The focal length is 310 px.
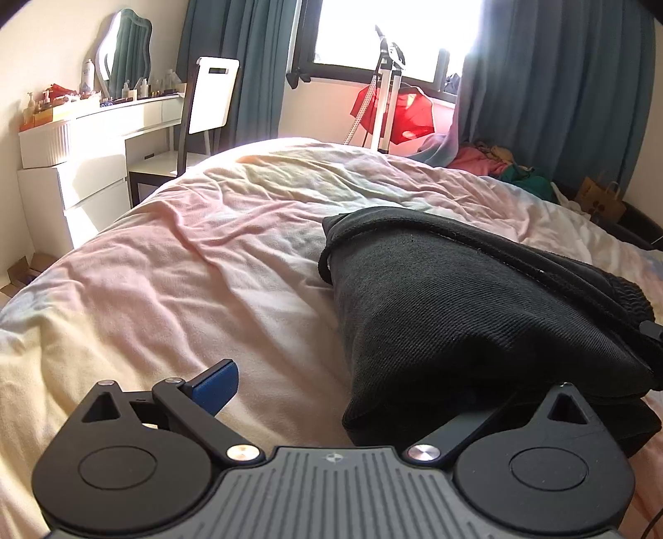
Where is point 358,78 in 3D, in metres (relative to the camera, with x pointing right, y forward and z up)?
(0.137, 1.544, 1.264)

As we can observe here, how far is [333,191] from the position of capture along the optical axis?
1.665 ft

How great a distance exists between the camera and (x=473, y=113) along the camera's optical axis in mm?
1296

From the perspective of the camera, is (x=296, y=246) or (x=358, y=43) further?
(x=358, y=43)

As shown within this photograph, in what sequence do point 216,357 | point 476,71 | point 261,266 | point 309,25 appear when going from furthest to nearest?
point 309,25 → point 476,71 → point 261,266 → point 216,357

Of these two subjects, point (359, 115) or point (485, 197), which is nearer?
point (485, 197)

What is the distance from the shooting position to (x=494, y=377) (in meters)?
0.10

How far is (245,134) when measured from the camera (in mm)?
1676

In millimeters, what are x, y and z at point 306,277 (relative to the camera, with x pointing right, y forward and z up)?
(-25, 274, 10)

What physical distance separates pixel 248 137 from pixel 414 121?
1.01 metres

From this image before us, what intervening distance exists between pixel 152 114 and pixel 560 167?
7.436ft

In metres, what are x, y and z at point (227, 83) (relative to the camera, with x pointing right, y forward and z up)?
(-0.519, 1.179, 0.986)

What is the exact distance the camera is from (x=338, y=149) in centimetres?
65.7

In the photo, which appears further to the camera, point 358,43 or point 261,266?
point 358,43

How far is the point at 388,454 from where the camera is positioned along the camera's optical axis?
0.06 meters

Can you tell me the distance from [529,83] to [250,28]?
167.8 cm

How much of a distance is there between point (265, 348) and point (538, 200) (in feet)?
2.63

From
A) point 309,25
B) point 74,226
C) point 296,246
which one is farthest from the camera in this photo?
point 309,25

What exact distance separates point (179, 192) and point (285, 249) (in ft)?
0.83

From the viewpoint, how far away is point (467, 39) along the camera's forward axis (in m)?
1.11

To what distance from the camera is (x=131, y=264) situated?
0.24m

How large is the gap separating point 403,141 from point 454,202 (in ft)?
3.15

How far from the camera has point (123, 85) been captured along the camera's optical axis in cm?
112.0
